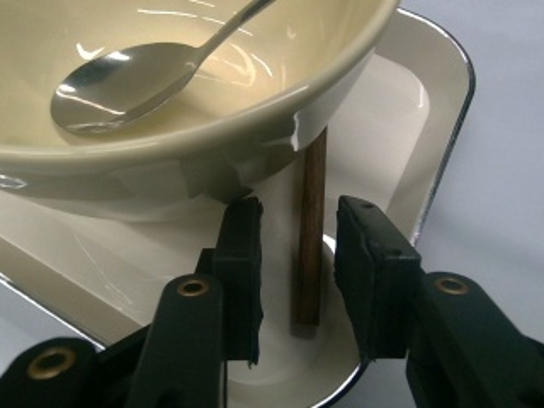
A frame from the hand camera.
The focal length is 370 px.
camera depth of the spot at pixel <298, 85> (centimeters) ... 6.1
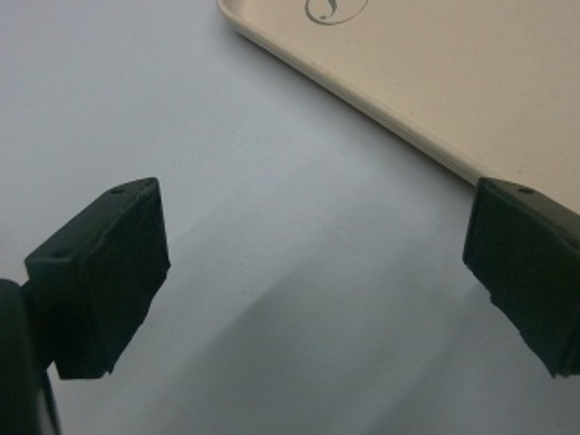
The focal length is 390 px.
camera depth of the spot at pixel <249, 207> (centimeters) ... 13.9
